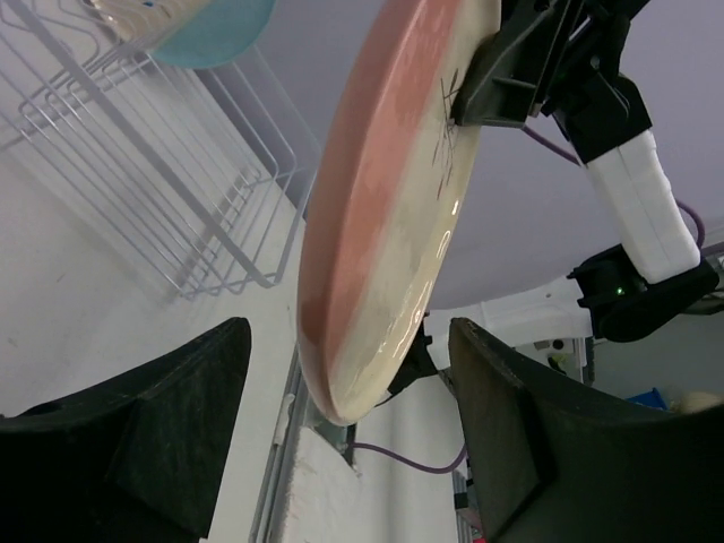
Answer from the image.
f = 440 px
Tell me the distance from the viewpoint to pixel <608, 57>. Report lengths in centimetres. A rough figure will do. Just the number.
32
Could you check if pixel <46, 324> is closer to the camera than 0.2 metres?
No
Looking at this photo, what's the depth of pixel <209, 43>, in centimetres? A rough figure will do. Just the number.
51
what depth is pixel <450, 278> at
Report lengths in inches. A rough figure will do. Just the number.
35
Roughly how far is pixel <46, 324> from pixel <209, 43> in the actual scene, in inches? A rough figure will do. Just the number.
14
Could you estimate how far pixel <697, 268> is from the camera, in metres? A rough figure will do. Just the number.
0.44
